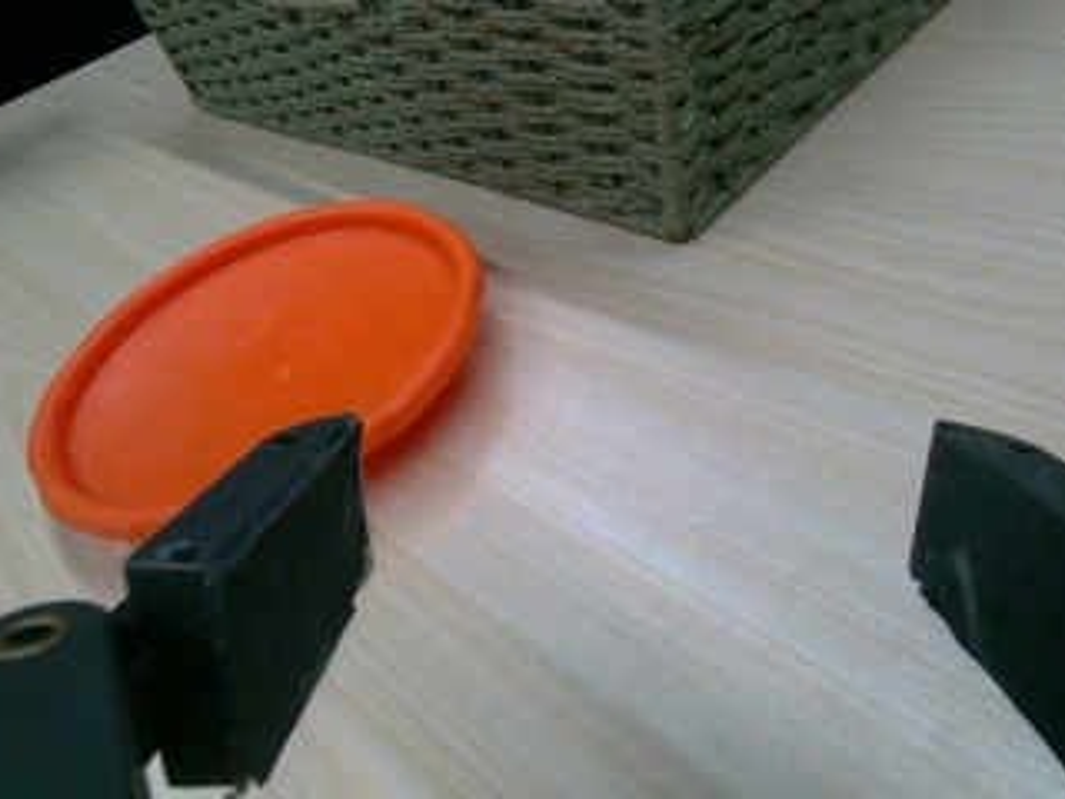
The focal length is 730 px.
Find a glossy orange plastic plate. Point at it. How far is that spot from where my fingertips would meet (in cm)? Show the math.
Where the fingertips would meet: at (625, 441), depth ≈ 11.2 cm
Glossy orange plastic plate: at (307, 324), depth ≈ 25.6 cm
Forward = object depth - fingertip depth = 25.6 - 11.2 = 14.4 cm
Right of the fingertips ≈ -10.1 cm
Down from the fingertips ≈ -3.3 cm
Straight-line distance = √(forward² + right² + down²) = √(14.4² + (-10.1)² + (-3.3)²) = 17.9 cm
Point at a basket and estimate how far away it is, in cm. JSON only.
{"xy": [614, 108], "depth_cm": 23.1}
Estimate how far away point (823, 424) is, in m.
0.19
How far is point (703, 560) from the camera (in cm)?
16.8
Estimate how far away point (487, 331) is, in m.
0.24
